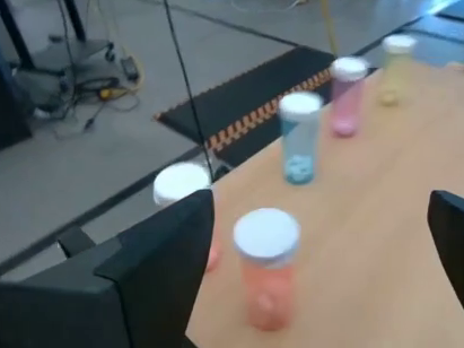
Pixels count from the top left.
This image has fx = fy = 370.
in-plane offset from the tool axis to the pink bottle at (349,67):
right by 38 mm and up by 18 mm
fingertips → the white cap at (266,229):
46 mm
the pink bottle at (349,67) forward separation from the fingertips along the approach axis:
189 mm
